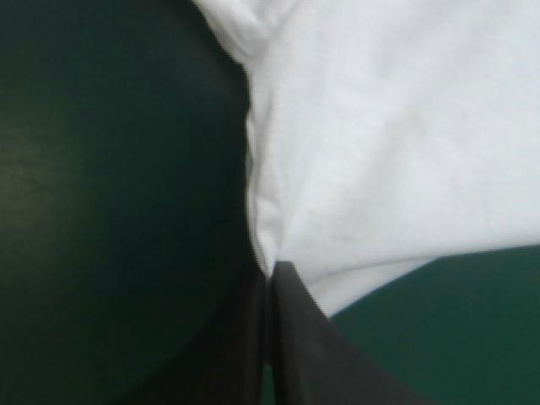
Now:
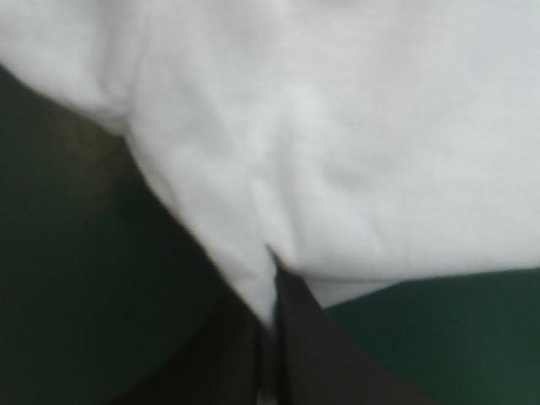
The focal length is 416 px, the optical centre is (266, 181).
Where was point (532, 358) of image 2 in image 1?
[497, 357]
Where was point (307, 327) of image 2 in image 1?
on the gripper
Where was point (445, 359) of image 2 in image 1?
[436, 357]
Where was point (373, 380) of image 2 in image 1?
on the gripper
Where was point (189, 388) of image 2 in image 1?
on the gripper
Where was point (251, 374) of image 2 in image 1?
on the gripper
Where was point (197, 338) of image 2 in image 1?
on the gripper
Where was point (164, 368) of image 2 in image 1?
on the gripper
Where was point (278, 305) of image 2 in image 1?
on the gripper
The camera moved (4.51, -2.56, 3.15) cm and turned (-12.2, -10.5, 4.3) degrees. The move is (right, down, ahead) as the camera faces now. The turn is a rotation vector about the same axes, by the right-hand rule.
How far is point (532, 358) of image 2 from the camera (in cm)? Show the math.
Match in image 1: (497, 357)
Lens distortion: small
Without the rotation = (497, 357) rotated by (12.2, 10.5, -4.3) degrees = (600, 254)
Disparity in y = 254 - 358 = -104 px
Pixels from centre = 254 - 181 = 73 px
Depth = (focal length * move down - pixels from centre * move ahead) / disparity = (416 * (-2.56) - 73 * 3.15) / (-104) = (-1064.96 - 229.95) / (-104) = -1294.91 / (-104) = 12.5 cm
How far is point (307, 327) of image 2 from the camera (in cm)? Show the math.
Match in image 1: it moves with the camera, so can't triangulate
Depth: about 8.2 cm
